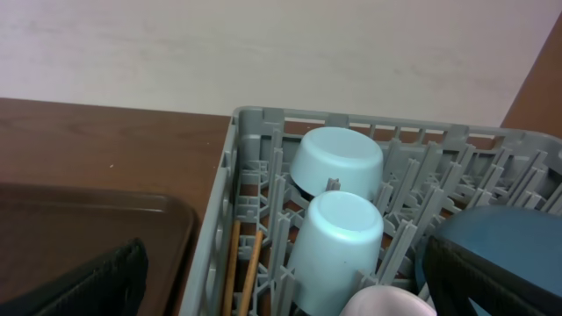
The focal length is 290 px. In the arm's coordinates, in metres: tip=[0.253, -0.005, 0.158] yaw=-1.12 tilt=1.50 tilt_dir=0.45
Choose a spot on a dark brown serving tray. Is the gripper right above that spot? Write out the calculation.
Dark brown serving tray: at (65, 224)
Where the gripper would land: below the picture
Gap right in the picture ≈ -0.223 m
Gap up in the picture ≈ 0.164 m
Picture right, in the arm's axes = (cos(yaw), sin(yaw)) = (cos(-1.12), sin(-1.12)) = (0.436, -0.900)
Picture up, in the arm's axes = (-sin(yaw), cos(yaw)) = (0.900, 0.436)
Move = gap right × picture right + gap up × picture up = -0.223 × (0.436, -0.900) + 0.164 × (0.900, 0.436) = (0.050, 0.272) m
Goal = tip + move = (0.253, -0.005) + (0.050, 0.272) = (0.303, 0.267) m
Distance to move = √(0.050² + 0.272²) = 0.277 m
Lined up (within 0.02 m)? 0.277 ≥ 0.02, so no
